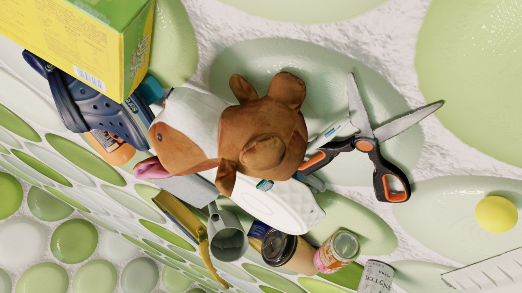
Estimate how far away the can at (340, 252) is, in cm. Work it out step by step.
Edges: (318, 270), (356, 235)
Physical size ≈ 10.0 cm
Size in pixels = √((356 - 318)² + (270 - 235)²) = 52 px
Focal length ≈ 370 px
Depth = focal length · physical size / size in pixels = 370 · 10.0 / 52 = 71.2 cm
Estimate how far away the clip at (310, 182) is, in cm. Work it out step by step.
Edges: (296, 171), (324, 191)
Physical size ≈ 5.1 cm
Size in pixels = √((324 - 296)² + (191 - 171)²) = 34 px
Depth = focal length · physical size / size in pixels = 370 · 5.1 / 34 = 55.5 cm
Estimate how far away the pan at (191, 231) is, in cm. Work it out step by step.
Edges: (155, 195), (229, 288)
Physical size ≈ 28.7 cm
Size in pixels = √((229 - 155)² + (288 - 195)²) = 119 px
Depth = focal length · physical size / size in pixels = 370 · 28.7 / 119 = 89.2 cm
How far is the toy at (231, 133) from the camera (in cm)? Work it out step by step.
Edges: (148, 133), (307, 133)
Physical size ≈ 17.8 cm
Size in pixels = 307 - 148 = 159 px
Depth = focal length · physical size / size in pixels = 370 · 17.8 / 159 = 41.4 cm
